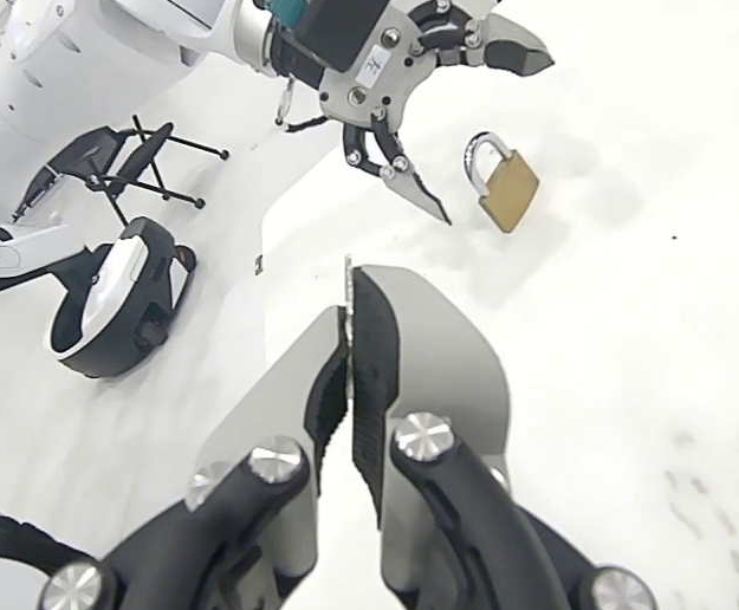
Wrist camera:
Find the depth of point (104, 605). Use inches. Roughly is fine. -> The estimated depth of point (104, 605) from the camera is 3 inches.
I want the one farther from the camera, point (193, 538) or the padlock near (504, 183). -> For point (193, 538) versus the padlock near (504, 183), the deeper object is the padlock near (504, 183).
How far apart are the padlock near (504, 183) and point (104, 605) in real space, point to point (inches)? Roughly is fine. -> The straight-line distance between the padlock near (504, 183) and point (104, 605) is 14 inches.
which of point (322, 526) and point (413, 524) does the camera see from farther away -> Comparing point (413, 524) and point (322, 526), the more distant object is point (322, 526).
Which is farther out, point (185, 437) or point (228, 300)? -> Of point (185, 437) and point (228, 300), the one with the larger depth is point (228, 300).
